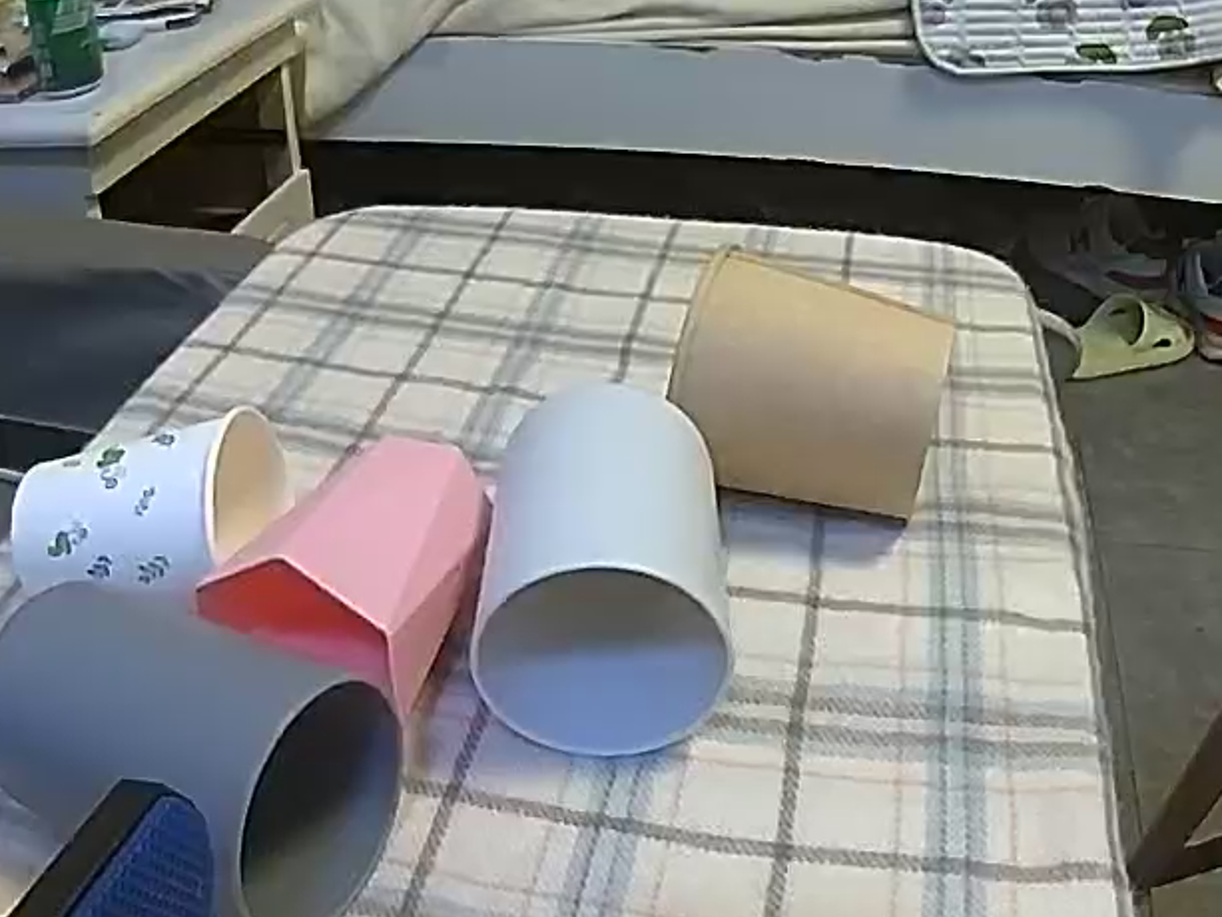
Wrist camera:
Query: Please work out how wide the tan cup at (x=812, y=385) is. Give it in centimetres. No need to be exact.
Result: roughly 9cm
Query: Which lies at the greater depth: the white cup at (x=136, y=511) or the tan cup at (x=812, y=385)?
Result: the tan cup
